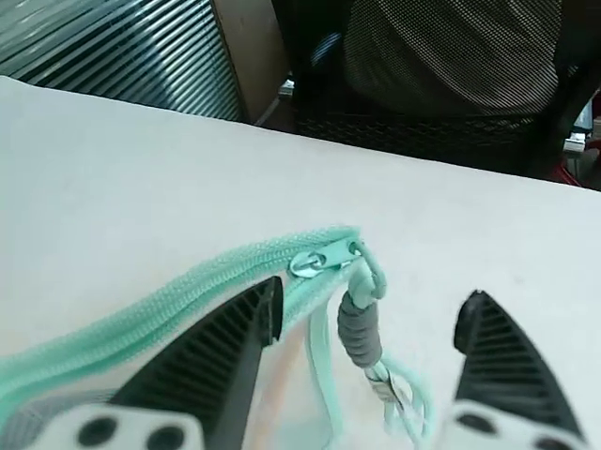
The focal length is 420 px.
**Question:** Point (79, 242) — depth (millimetres)?
**Answer:** 406 mm

**Question:** Say how far point (461, 427) is from point (383, 416). (Unit: millimetres)
**Answer:** 244 mm

**Question:** Guess how far point (54, 253) is from the lens. (Unit: millimetres)
**Answer:** 400 mm

**Question:** Which one's further back, point (301, 378) or point (267, 235)?
**Answer:** point (267, 235)

